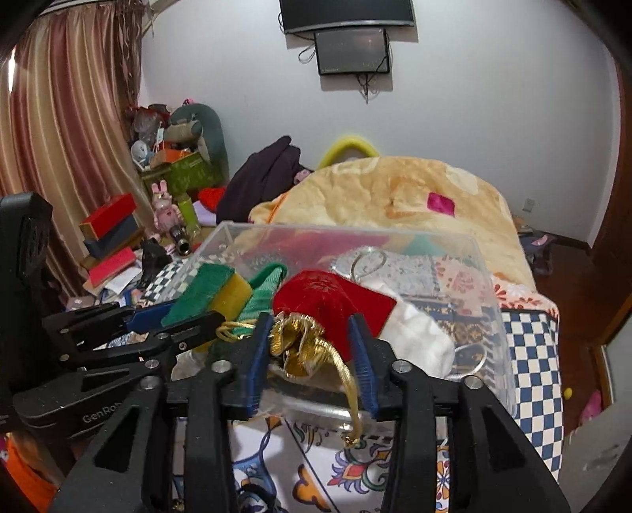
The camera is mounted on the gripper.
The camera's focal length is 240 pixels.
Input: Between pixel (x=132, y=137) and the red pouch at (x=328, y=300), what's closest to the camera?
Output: The red pouch at (x=328, y=300).
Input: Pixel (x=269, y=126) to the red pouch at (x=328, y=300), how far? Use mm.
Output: About 1614 millimetres.
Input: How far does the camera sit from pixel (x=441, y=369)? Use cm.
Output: About 10.6 centimetres.
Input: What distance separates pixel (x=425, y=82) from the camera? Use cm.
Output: About 97.3 centimetres.
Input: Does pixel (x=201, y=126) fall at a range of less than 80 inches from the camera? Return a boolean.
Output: True
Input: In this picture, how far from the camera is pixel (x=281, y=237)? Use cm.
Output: About 24.1 centimetres.
